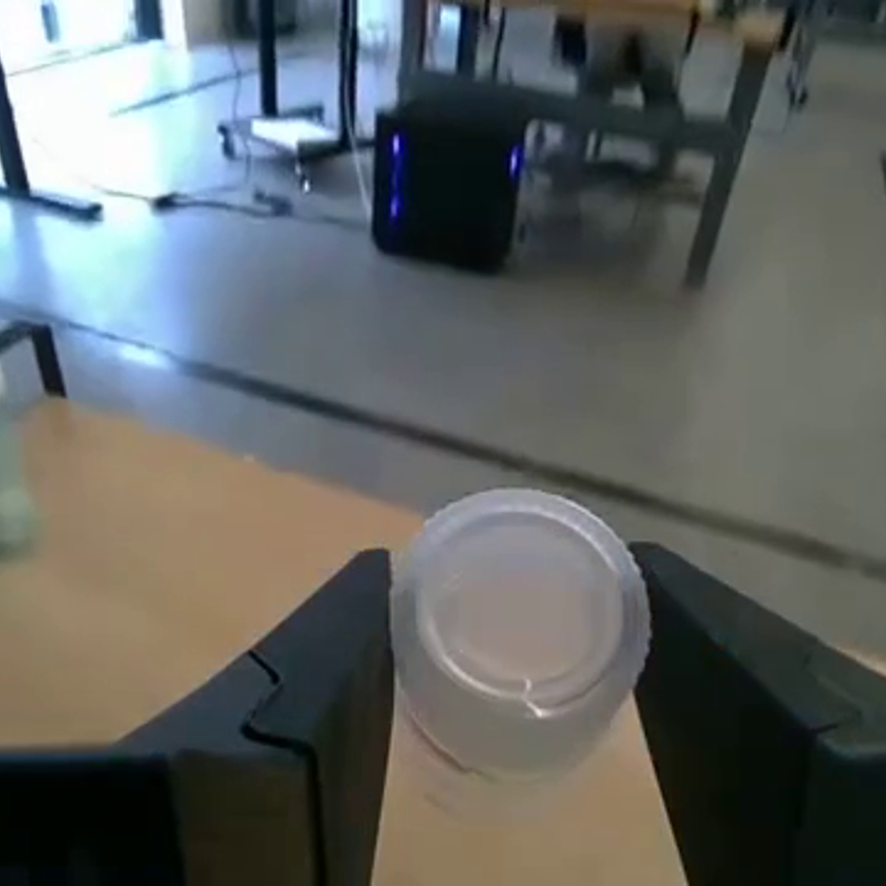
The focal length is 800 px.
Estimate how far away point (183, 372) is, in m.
2.18
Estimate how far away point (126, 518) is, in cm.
27.6
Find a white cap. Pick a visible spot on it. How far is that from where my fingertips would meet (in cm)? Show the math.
Where the fingertips would meet: pixel (517, 579), depth: about 10.9 cm
White cap: pixel (518, 594), depth: about 9.5 cm
Forward = object depth - fingertip depth = 9.5 - 10.9 = -1.4 cm
Right of the fingertips: about -0.1 cm
Down from the fingertips: about -0.1 cm
Straight-line distance = sqrt(forward^2 + right^2 + down^2) = sqrt((-1.4)^2 + (-0.1)^2 + (-0.1)^2) = 1.4 cm
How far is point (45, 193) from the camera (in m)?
3.02
